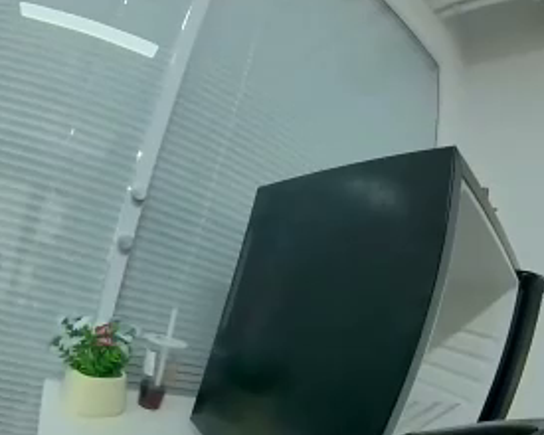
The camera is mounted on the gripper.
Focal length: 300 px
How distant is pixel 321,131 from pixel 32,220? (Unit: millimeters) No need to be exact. 789 mm.
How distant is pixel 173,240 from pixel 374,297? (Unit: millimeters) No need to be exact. 458 mm.
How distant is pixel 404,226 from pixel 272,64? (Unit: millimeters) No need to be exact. 685 mm.
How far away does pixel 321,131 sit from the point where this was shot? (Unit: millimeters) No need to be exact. 937 mm.
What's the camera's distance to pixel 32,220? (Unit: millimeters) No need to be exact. 462 mm.
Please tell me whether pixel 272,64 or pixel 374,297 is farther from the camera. Pixel 272,64.
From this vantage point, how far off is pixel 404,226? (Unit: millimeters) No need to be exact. 321 mm.
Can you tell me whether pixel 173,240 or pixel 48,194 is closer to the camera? Pixel 48,194.
